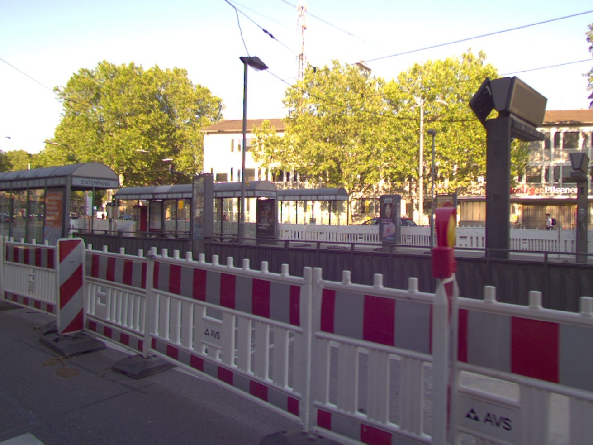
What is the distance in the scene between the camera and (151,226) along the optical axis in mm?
28322

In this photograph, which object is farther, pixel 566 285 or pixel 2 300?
pixel 2 300

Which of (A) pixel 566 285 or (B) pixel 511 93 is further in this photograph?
(B) pixel 511 93

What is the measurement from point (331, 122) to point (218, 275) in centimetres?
3853

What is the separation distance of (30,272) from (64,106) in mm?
58295

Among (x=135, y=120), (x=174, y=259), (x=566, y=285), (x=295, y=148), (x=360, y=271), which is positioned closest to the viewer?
(x=566, y=285)

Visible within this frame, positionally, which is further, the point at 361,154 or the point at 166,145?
the point at 166,145

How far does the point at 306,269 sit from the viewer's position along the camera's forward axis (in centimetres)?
788

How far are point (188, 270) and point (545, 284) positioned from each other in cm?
781

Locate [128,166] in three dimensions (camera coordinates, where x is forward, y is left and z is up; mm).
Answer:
(60929, 22390, 7312)

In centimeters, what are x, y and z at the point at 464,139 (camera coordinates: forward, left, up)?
(3902, -1480, 709)

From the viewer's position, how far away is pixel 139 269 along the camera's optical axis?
38.6ft

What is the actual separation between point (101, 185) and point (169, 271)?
4765mm

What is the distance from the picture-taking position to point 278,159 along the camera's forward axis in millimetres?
43885

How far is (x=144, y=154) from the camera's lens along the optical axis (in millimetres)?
57877

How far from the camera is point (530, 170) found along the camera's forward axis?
4958cm

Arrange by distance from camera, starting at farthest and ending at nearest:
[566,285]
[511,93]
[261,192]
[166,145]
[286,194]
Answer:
[166,145] → [286,194] → [261,192] → [511,93] → [566,285]

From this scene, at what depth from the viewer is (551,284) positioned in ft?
18.0

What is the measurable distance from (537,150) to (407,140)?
62.7 feet

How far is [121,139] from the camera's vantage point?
59.1 metres

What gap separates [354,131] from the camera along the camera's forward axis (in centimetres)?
4184

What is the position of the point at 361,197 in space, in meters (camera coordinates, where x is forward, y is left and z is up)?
(54.12, -7.82, 2.95)

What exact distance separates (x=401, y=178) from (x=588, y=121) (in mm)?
22029
